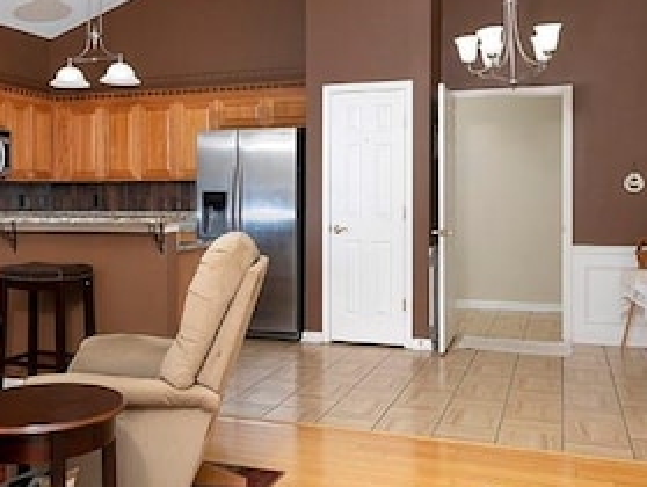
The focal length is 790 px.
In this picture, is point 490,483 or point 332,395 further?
point 332,395

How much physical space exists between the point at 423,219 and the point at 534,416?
2.07m

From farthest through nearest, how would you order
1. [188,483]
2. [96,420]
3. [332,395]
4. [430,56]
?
[430,56] → [332,395] → [188,483] → [96,420]

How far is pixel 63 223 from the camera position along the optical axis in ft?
15.1

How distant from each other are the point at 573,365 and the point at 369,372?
1492 mm

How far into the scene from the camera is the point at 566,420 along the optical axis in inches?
174

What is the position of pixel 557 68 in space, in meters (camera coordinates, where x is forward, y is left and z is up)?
(6.72, -1.86, 1.44)

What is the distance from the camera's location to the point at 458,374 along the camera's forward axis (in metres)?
5.45

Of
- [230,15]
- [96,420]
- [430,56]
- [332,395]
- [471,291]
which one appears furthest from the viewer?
[471,291]

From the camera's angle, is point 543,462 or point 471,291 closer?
point 543,462

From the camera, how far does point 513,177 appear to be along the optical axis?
8.87 meters

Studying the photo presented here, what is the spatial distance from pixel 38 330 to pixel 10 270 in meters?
0.51

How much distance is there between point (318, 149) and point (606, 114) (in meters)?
2.30

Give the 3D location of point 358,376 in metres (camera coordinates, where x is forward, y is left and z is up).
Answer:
(5.27, -0.20, -0.85)

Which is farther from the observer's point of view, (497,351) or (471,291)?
(471,291)

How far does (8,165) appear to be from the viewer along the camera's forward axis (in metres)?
7.03

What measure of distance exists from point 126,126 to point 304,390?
3902mm

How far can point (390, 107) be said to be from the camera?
621cm

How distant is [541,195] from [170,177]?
155 inches

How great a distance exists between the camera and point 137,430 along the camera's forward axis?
2.71m

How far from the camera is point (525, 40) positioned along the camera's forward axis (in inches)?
264

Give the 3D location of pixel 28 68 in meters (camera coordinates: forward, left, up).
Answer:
(7.47, 2.94, 1.75)

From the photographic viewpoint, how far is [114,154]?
302 inches
